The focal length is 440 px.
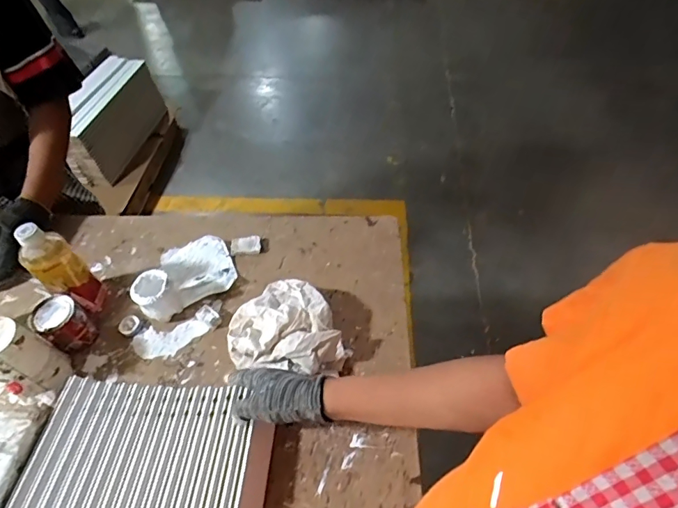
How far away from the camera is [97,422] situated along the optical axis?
591mm

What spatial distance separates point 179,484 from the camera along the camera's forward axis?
21.87 inches

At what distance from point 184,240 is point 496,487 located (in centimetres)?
77.4

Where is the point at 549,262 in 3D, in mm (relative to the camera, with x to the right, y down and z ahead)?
(874, 36, 1835)

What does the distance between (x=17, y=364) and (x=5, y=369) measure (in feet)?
0.04

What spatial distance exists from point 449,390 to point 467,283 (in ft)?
5.03

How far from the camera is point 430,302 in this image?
173.3cm

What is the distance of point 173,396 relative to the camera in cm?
60.5

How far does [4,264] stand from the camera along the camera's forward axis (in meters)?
0.78

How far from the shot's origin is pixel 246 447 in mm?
564

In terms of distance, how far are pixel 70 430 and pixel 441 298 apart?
1.40 metres

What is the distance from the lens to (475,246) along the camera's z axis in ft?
6.45

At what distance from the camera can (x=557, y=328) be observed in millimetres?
392

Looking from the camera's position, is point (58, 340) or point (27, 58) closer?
point (58, 340)

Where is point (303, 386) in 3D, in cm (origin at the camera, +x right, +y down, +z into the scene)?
(-4.1, 15.0, 50.1)

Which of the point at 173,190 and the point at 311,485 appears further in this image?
the point at 173,190

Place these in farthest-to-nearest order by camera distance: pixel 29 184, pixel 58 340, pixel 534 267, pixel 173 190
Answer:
pixel 173 190
pixel 534 267
pixel 29 184
pixel 58 340

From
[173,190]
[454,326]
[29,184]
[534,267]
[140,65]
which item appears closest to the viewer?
[29,184]

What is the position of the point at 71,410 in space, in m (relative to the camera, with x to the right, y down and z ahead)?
(-0.366, 0.214, 0.605)

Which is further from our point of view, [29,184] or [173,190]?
[173,190]

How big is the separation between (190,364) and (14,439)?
22.8 cm

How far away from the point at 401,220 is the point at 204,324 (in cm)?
145.0

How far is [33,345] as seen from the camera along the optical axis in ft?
2.01
